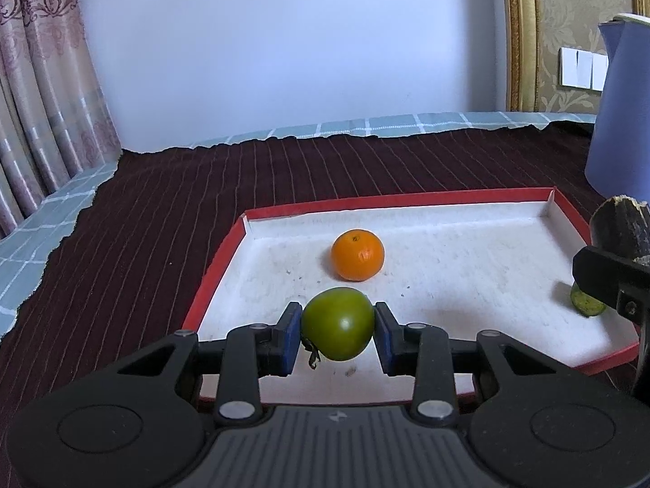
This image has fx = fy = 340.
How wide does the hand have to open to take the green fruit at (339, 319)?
around 3.0 centimetres
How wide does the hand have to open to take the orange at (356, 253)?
around 4.1 centimetres
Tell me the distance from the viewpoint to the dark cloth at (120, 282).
around 30.4 centimetres
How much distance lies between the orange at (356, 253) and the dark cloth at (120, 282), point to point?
around 25.3 centimetres
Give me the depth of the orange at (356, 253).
around 25.8 centimetres
